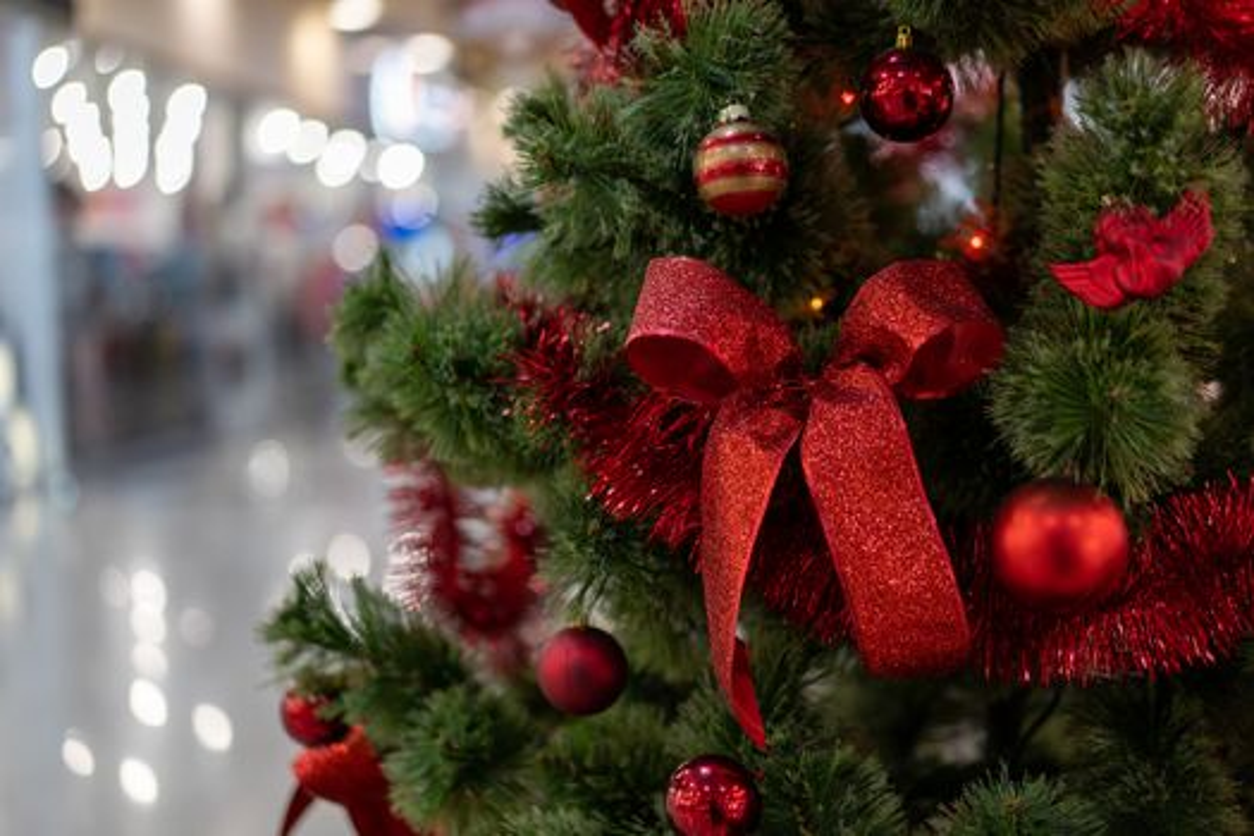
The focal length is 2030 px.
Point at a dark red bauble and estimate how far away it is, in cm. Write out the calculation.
Pixel: (1059, 545)
Edges: (994, 536), (1128, 555)
Size in pixels = √((1128 - 994)² + (555 - 536)²) = 135 px
Actual size ≈ 6.3 cm
Distance = focal length · actual size / size in pixels = 2030 · 6.3 / 135 = 94.7 cm
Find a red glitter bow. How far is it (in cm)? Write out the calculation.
Pixel: (837, 445)
Edges: (722, 273), (884, 674)
Size in pixels = √((884 - 722)² + (674 - 273)²) = 432 px
Actual size ≈ 22.2 cm
Distance = focal length · actual size / size in pixels = 2030 · 22.2 / 432 = 104.3 cm
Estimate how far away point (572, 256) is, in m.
1.193
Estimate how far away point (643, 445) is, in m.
1.129
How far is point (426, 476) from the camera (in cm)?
143.1
